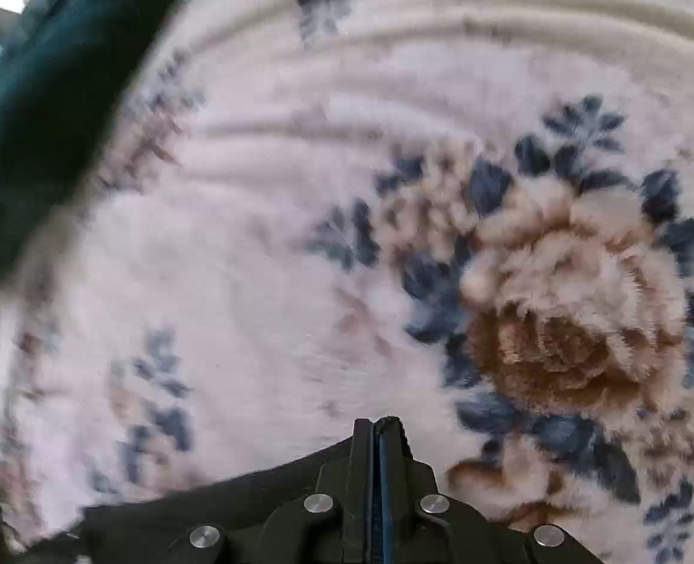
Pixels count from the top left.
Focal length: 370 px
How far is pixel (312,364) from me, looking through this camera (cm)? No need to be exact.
Pixel (312,364) sits about 17 centimeters away.
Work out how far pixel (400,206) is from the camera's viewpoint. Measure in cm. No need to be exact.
Looks like 17 centimeters.
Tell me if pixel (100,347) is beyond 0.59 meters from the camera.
no
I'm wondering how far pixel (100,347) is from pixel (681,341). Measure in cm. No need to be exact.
The distance is about 37 centimeters.
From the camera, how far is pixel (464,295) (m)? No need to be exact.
Close to 0.15 meters.
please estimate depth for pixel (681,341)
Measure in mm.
It's 100 millimeters away.
